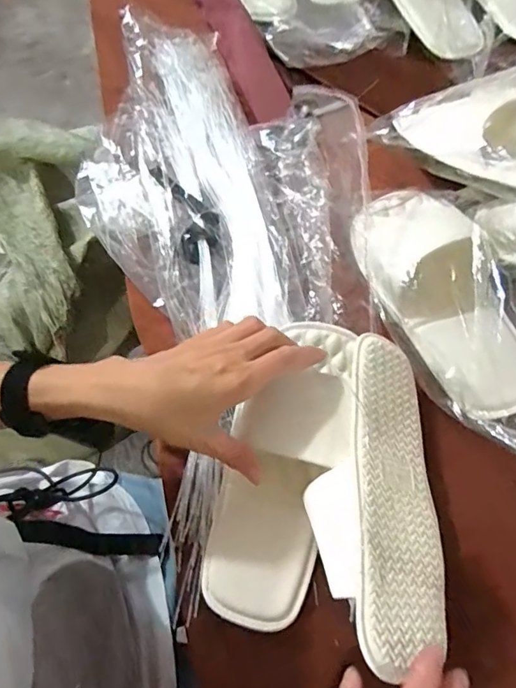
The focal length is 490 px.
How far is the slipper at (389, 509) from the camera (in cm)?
36.1
